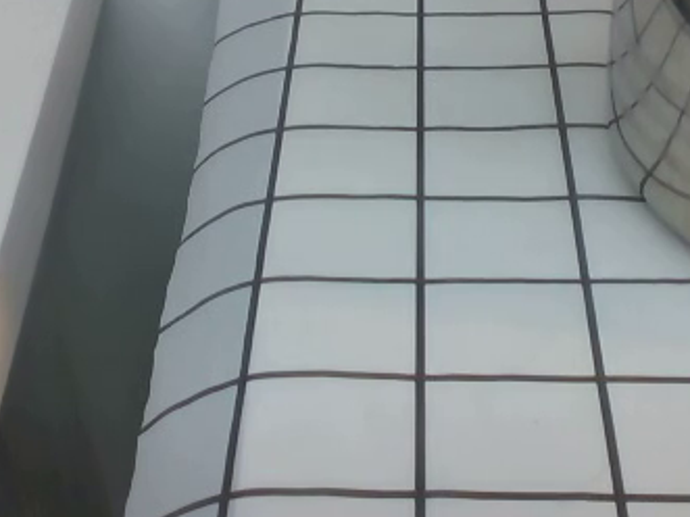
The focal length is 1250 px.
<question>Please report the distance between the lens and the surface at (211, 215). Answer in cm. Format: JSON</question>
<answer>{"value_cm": 42.0}</answer>
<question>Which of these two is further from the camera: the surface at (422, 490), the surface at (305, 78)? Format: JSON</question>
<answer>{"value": "surface at (305, 78)"}</answer>
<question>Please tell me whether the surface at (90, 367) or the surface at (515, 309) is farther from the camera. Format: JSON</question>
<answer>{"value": "surface at (90, 367)"}</answer>
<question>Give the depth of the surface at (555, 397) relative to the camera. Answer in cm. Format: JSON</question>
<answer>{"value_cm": 34.0}</answer>
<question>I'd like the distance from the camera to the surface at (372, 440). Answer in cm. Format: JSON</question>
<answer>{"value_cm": 33.2}</answer>
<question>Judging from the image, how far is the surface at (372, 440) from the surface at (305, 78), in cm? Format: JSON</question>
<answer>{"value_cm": 18.4}</answer>
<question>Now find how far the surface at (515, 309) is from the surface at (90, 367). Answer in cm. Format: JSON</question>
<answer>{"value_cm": 41.9}</answer>
